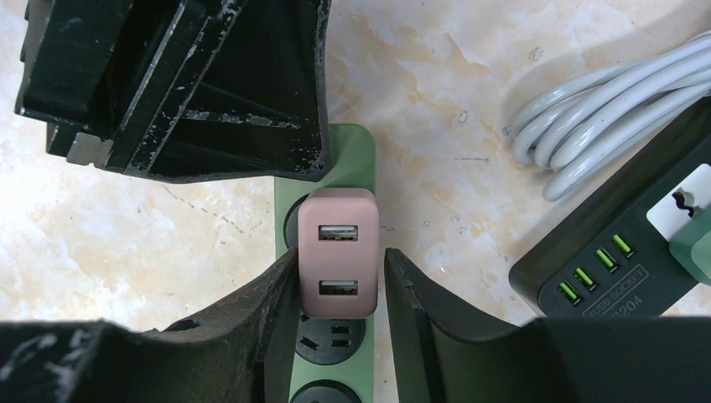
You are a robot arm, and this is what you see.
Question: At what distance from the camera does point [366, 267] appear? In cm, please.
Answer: 11.7 cm or so.

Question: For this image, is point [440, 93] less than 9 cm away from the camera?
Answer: no

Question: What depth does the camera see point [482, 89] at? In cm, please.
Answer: 18.3 cm.

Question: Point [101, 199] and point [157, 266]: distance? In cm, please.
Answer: The distance is about 4.6 cm.

